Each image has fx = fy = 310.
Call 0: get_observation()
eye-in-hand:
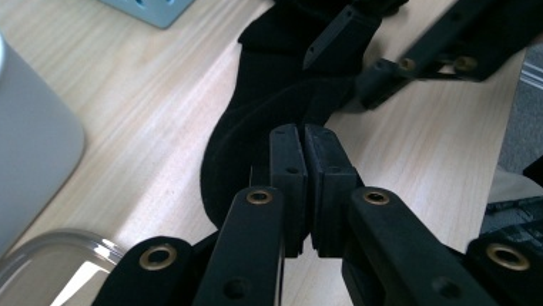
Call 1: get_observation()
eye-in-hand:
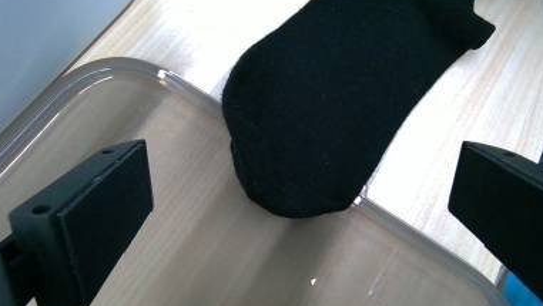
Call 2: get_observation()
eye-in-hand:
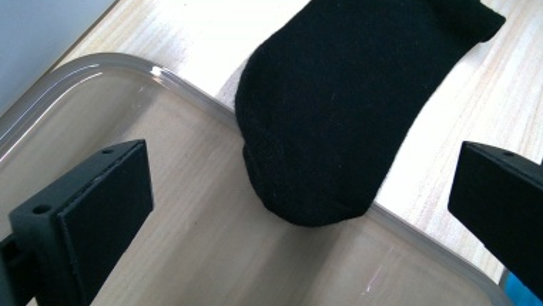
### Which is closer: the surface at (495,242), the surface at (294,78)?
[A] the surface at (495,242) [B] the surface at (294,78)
A

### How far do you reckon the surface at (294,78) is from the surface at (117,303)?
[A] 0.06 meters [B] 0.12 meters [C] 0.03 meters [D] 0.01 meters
B

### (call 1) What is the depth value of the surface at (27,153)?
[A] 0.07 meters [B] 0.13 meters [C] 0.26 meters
B

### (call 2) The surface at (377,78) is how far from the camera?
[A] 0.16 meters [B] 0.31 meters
A

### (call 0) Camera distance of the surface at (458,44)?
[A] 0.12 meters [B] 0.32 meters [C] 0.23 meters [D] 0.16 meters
A

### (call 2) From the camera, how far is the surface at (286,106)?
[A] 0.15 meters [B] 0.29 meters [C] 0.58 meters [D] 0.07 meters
A

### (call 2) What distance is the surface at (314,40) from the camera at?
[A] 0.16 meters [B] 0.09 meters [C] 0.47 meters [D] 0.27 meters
A

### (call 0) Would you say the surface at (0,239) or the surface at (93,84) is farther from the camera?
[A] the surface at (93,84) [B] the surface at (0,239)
A

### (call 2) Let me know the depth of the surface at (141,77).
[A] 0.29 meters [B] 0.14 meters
B

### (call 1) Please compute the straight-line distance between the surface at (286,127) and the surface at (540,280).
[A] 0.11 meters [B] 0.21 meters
A

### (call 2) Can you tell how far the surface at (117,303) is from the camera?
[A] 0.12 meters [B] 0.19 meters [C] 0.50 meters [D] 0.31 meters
A

